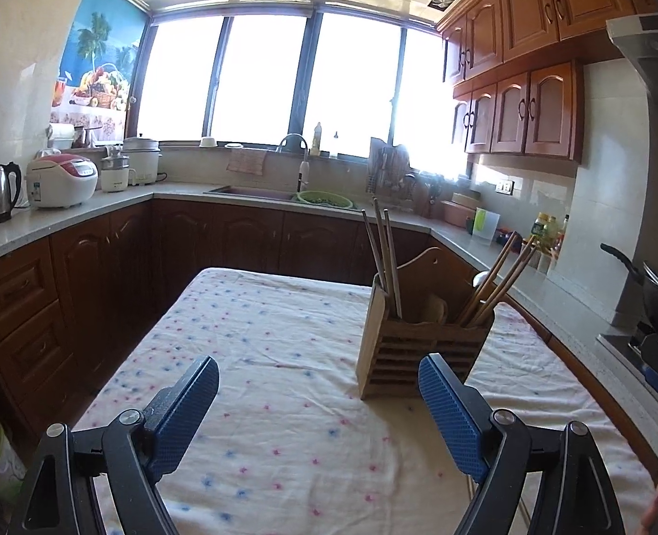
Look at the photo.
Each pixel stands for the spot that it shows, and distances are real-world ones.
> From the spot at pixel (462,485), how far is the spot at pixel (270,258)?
129.2 cm
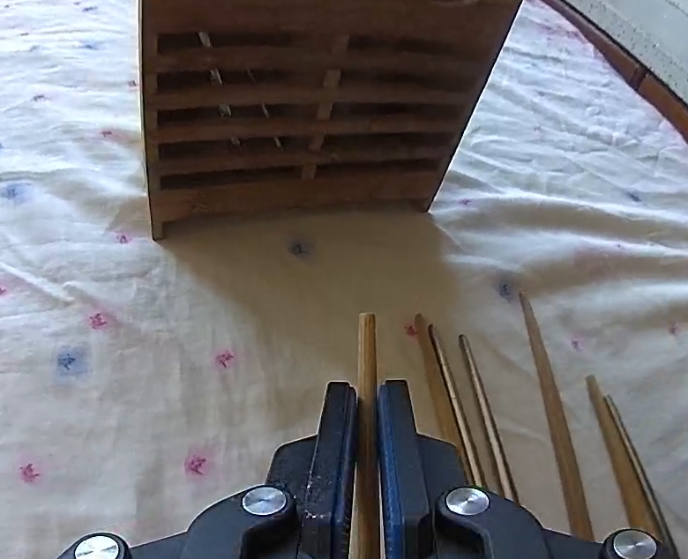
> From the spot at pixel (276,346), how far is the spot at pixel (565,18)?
58.2 cm
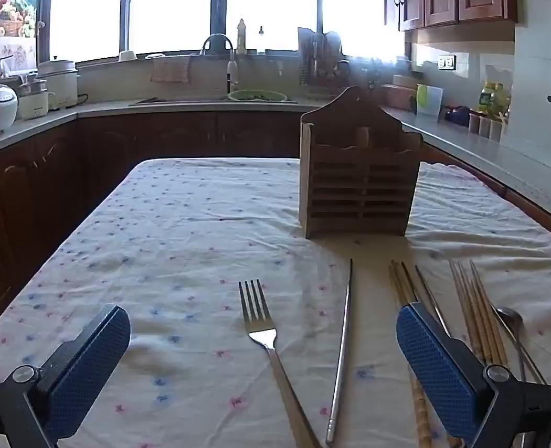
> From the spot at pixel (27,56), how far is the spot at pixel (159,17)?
97.4 cm
